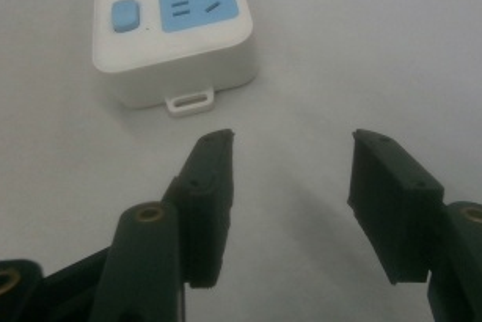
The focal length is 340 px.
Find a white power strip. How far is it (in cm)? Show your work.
Position in the image: (175, 54)
Opposite edges: (93, 30), (251, 30)
Apparent size = 251 - 93 = 158 px
True size: about 7.2 cm
Depth = focal length * true size / apparent size = 340 * 7.2 / 158 = 15.5 cm
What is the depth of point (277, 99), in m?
0.161
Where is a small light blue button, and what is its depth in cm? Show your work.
Position in the image: (126, 7)
Opposite edges: (112, 15), (138, 15)
Apparent size = 138 - 112 = 26 px
True size: about 1.2 cm
Depth = focal length * true size / apparent size = 340 * 1.2 / 26 = 15.7 cm
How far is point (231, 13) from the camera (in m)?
0.150
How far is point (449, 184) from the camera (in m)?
0.136
